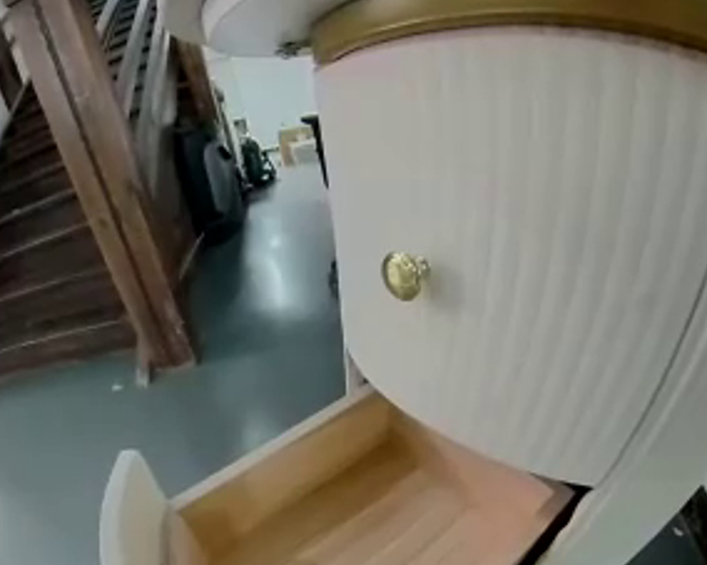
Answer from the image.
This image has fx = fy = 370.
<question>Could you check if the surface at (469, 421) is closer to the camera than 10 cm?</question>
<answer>No.</answer>
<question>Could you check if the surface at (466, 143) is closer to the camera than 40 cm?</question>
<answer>Yes.</answer>
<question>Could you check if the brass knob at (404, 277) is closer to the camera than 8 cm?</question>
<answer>No.</answer>
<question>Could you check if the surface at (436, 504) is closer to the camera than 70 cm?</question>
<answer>Yes.</answer>
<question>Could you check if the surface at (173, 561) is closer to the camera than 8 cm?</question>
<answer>No.</answer>
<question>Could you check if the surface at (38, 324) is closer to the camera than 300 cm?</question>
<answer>Yes.</answer>
